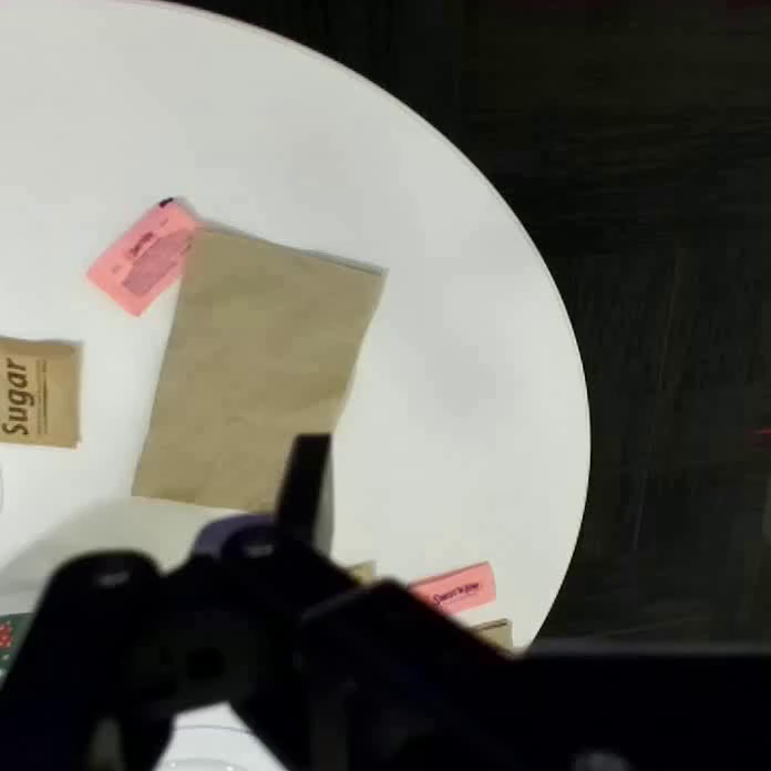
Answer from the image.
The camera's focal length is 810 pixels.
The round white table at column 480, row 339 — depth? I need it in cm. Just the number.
49.2
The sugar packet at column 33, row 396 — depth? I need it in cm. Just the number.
44.0
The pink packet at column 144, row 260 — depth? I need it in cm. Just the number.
42.6
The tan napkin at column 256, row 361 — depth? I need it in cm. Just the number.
46.0
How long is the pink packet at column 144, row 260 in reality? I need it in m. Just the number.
0.062
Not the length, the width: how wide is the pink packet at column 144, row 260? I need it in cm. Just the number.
3.5
